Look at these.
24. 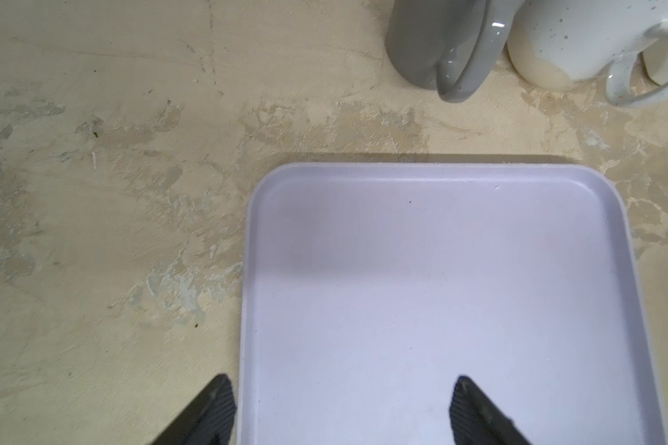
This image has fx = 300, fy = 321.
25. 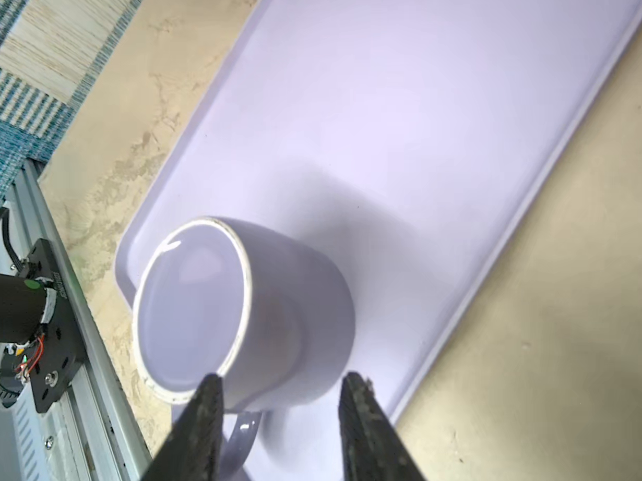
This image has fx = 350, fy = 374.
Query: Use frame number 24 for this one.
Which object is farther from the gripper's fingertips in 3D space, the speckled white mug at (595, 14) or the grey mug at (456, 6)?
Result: speckled white mug
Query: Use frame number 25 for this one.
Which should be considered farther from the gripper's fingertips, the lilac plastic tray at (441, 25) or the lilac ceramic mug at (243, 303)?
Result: lilac plastic tray
